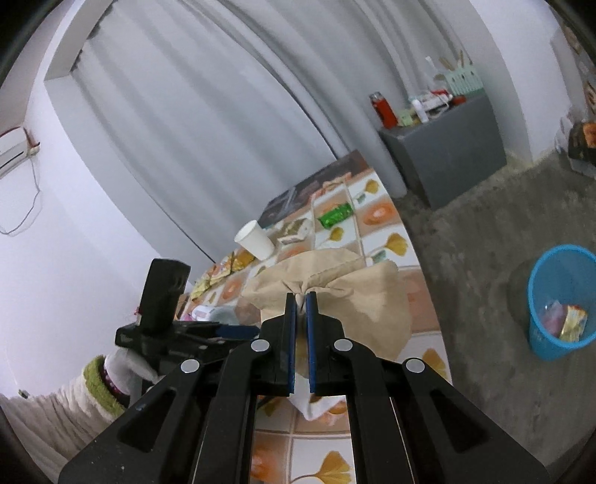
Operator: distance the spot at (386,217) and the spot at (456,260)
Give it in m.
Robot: 0.549 meters
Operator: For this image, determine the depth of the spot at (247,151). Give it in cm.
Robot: It's about 118.5 centimeters away.
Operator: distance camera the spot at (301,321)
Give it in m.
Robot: It's about 0.111 meters away.
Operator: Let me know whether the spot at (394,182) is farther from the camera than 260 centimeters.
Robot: no
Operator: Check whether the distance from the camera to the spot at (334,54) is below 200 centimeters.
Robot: yes
